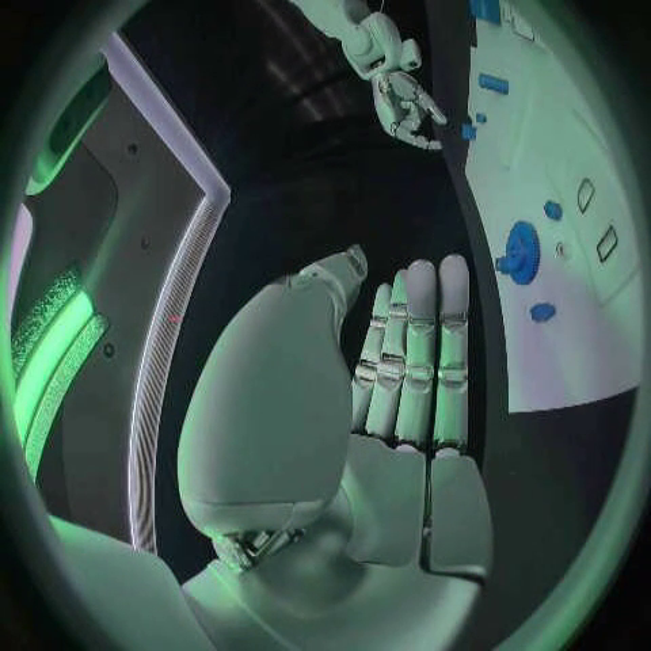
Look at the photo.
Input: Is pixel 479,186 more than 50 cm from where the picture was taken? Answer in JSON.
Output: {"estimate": false}
